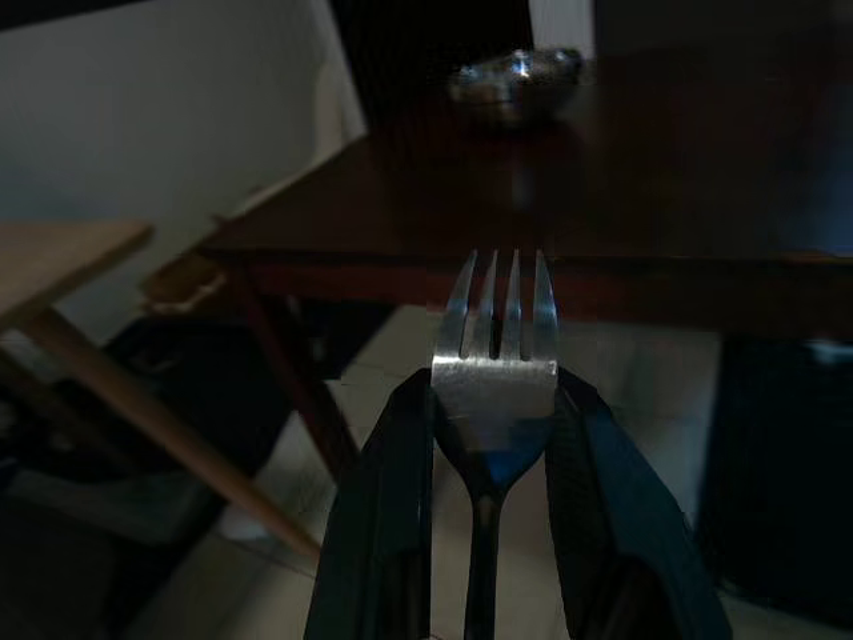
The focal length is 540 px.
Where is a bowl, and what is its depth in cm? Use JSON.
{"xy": [516, 90], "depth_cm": 60.9}
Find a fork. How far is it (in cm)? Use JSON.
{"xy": [496, 387], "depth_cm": 9.9}
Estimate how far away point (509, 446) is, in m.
0.094
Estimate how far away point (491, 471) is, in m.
0.093
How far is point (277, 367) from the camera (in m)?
0.705
